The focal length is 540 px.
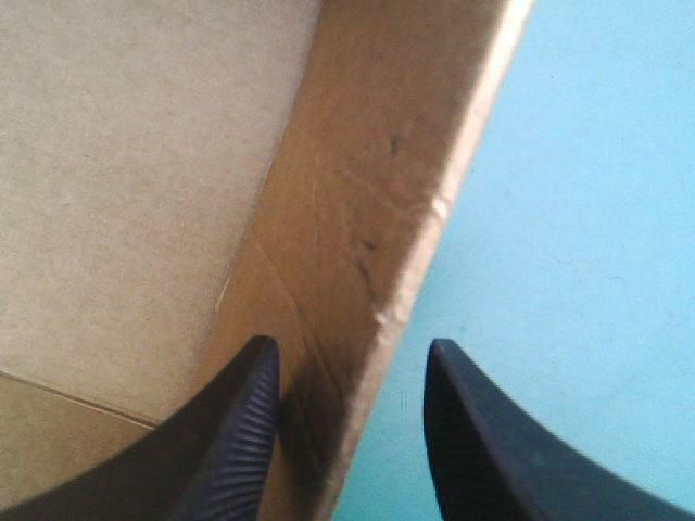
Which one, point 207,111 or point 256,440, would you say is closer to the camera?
point 256,440

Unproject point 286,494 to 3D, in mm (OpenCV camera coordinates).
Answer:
(-13, 54, 113)

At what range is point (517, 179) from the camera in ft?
0.675

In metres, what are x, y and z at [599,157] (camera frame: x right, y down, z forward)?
(0.096, -0.029, 0.205)

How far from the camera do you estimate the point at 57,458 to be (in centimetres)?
20.7

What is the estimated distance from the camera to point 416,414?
0.701ft

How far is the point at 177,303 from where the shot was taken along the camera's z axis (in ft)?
0.671

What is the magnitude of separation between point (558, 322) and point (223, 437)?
167 millimetres

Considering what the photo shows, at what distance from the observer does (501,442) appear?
0.079m

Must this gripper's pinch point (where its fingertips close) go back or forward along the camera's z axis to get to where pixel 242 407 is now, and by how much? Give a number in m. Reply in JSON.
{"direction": "back", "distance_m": 0.034}

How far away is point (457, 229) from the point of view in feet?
0.679

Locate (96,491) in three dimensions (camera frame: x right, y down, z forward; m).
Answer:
(-0.029, 0.030, 0.063)

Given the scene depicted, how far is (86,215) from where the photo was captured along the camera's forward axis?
0.200 meters

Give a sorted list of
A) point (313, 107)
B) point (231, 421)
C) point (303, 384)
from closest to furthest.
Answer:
point (231, 421) < point (303, 384) < point (313, 107)

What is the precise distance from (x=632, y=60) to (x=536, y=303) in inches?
3.85

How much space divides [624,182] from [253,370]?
169 mm

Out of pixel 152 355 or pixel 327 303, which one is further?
pixel 152 355

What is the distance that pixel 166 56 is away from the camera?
197mm

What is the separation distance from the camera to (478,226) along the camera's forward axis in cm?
20.7

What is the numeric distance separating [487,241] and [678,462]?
119mm

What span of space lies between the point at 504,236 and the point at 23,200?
0.181m

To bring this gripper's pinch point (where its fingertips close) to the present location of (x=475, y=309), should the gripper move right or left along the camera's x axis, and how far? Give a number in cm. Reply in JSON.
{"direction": "right", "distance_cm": 4.9}

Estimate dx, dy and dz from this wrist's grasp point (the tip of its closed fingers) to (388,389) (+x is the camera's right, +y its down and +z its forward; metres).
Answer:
(0.015, 0.029, 0.090)

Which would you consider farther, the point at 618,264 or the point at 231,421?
the point at 618,264

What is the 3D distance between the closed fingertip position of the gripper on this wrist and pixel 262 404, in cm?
2.8

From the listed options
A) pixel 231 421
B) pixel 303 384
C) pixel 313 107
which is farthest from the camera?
pixel 313 107
